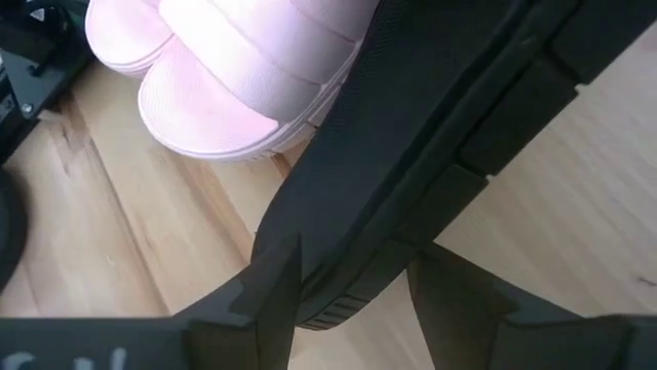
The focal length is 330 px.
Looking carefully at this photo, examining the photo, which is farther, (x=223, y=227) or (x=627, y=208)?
(x=223, y=227)

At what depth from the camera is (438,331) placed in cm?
8.3

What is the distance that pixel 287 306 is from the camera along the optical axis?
0.081 m

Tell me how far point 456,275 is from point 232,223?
0.193 metres

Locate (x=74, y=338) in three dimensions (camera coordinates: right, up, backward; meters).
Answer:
(-0.027, -0.016, -0.035)

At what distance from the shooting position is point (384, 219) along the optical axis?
80 mm

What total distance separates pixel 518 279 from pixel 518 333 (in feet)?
0.311

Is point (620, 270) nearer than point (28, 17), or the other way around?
point (620, 270)

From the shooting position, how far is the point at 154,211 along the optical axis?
272 millimetres

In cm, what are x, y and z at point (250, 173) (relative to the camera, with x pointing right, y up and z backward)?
(-5.6, 1.1, -24.2)

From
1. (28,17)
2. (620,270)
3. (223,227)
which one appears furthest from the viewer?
(28,17)

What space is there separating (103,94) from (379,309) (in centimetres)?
31.6

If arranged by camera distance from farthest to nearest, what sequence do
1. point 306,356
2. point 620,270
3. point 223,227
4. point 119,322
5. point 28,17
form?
point 28,17 > point 223,227 > point 306,356 > point 620,270 > point 119,322

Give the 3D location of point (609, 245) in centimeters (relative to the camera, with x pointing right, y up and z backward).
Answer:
(10.8, -2.2, -12.7)

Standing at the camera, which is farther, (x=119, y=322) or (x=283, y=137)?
(x=283, y=137)

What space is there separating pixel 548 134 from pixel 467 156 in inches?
3.82

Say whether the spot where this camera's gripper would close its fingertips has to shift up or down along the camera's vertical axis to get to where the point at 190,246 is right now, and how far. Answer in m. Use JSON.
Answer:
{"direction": "down", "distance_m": 0.026}

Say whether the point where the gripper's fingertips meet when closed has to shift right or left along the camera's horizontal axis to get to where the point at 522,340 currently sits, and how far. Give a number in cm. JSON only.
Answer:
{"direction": "right", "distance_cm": 2.1}

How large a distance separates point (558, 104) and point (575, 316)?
0.126 ft

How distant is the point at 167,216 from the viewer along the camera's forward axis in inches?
10.46

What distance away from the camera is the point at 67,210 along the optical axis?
0.313 m

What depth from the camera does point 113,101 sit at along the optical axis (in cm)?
30.8

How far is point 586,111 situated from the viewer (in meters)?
0.135

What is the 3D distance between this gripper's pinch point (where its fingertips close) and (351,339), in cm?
11.7

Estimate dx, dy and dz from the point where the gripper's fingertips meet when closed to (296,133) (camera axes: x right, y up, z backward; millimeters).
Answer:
(-26, 45, -51)

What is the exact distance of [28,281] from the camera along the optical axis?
32.1 cm

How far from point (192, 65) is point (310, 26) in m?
0.082
